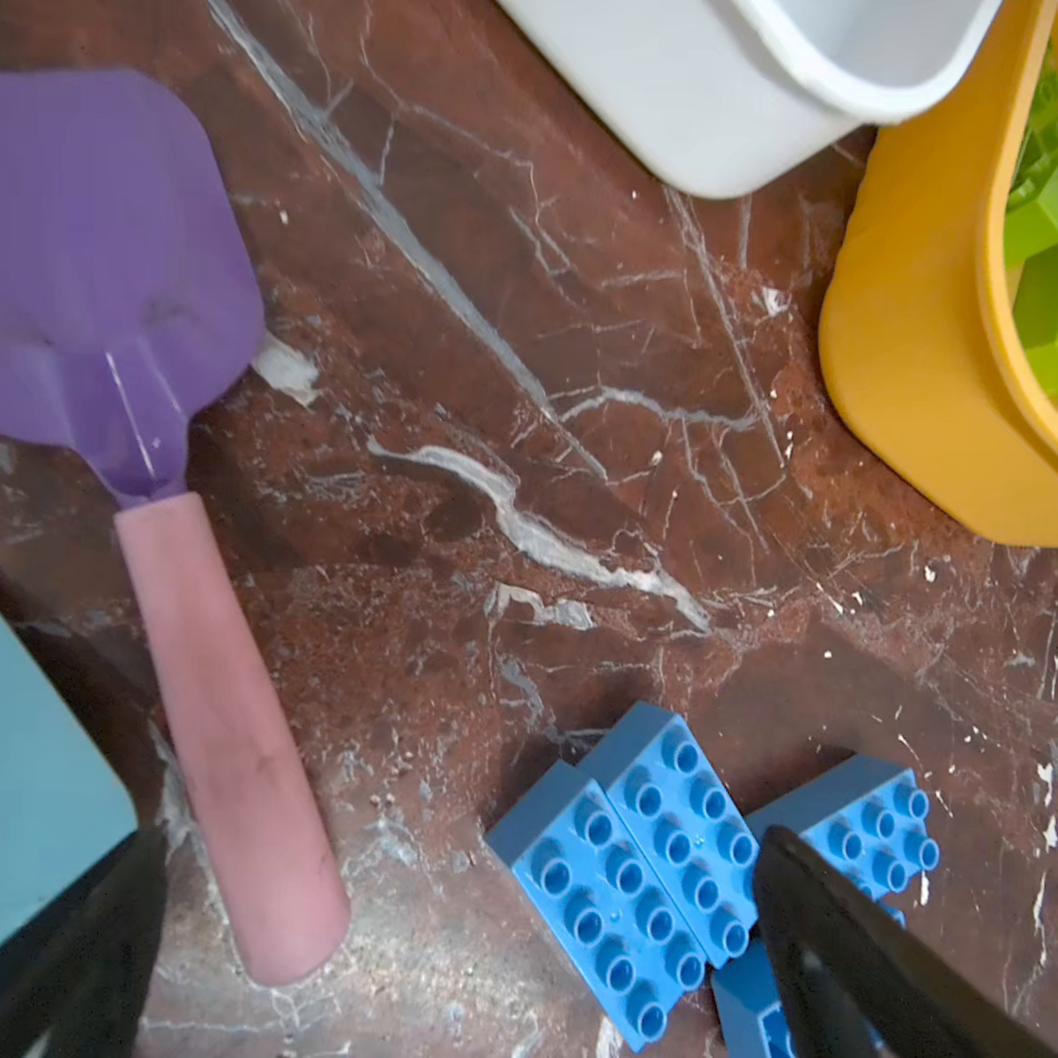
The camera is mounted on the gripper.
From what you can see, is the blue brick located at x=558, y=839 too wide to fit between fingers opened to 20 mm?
Yes

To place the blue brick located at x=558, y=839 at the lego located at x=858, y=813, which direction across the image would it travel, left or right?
Right

